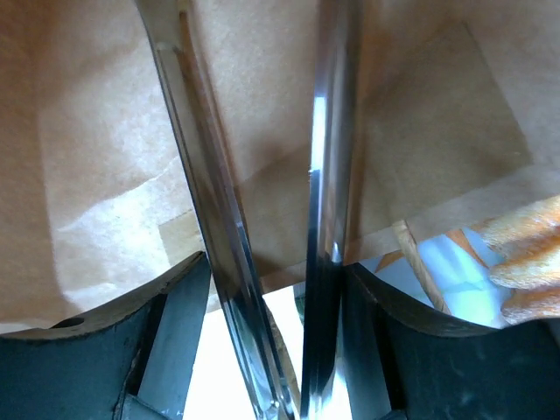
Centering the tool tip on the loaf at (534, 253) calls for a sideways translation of 3.3 in right.
